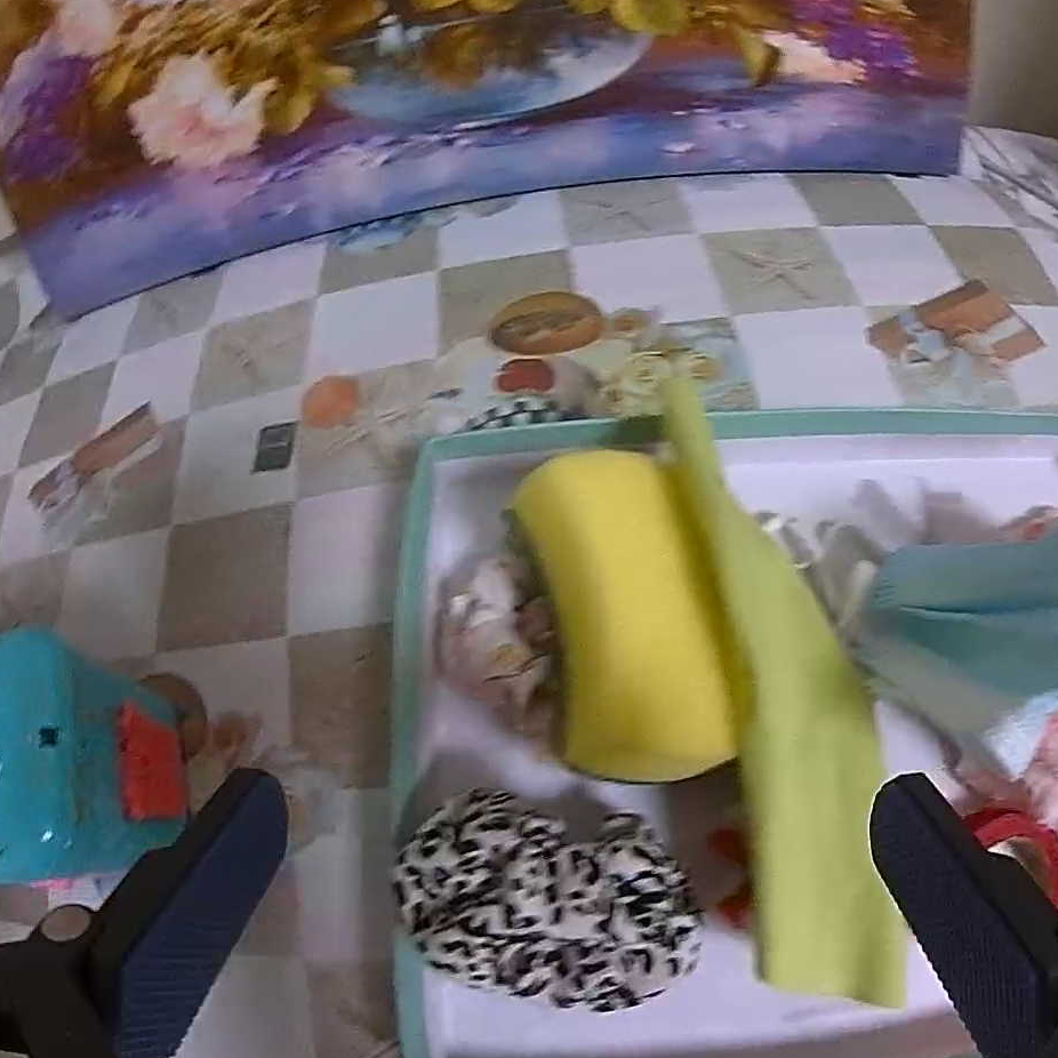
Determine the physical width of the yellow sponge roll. approximately 48 mm
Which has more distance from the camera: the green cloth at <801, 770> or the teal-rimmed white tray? the teal-rimmed white tray
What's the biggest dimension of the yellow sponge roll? approximately 97 mm
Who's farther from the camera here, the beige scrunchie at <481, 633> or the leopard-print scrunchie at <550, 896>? the beige scrunchie
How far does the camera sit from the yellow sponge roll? approximately 187 mm
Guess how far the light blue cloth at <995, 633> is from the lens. approximately 171 mm
